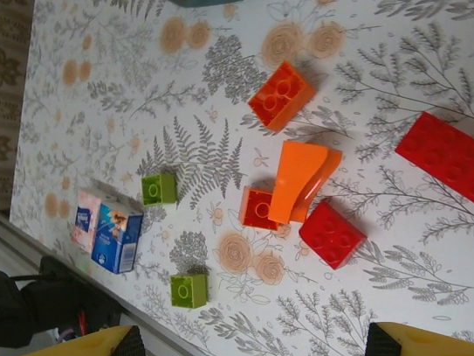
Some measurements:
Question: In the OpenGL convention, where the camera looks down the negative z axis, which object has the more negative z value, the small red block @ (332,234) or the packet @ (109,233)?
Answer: the packet

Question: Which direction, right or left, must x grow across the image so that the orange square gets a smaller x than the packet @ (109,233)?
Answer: left

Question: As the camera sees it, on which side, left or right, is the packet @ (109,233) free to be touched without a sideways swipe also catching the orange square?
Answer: left

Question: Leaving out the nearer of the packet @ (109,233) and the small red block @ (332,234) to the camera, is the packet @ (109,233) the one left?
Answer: yes

